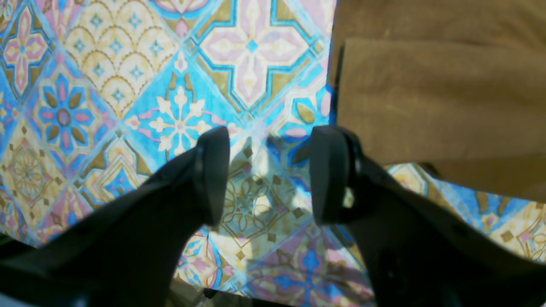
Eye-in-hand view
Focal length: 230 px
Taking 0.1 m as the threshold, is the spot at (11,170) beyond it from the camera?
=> Yes
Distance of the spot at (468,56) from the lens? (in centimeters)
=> 14.8
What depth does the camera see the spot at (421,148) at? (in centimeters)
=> 16.2
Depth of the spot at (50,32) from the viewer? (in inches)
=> 8.6
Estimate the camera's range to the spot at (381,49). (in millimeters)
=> 160
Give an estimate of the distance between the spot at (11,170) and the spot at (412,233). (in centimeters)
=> 38.6
